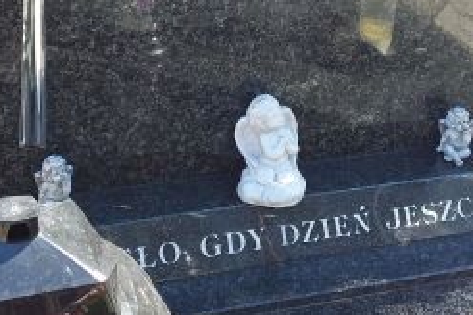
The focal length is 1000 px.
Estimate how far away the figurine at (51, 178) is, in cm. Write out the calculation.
Opposite edges: (53, 154), (53, 202)
True size ≈ 6.0 cm
Size in the image = 202 - 154 = 48 px
Distance = focal length · true size / size in the image = 1000 · 6.0 / 48 = 125.0 cm
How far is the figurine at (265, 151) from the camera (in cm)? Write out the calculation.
Opposite edges: (266, 93), (273, 208)
True size ≈ 14.8 cm
Size in the image = √((273 - 266)² + (208 - 93)²) = 115 px
Distance = focal length · true size / size in the image = 1000 · 14.8 / 115 = 128.7 cm
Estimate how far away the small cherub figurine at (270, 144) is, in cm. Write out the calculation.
Opposite edges: (266, 93), (273, 208)
True size ≈ 14.8 cm
Size in the image = √((273 - 266)² + (208 - 93)²) = 115 px
Distance = focal length · true size / size in the image = 1000 · 14.8 / 115 = 128.7 cm
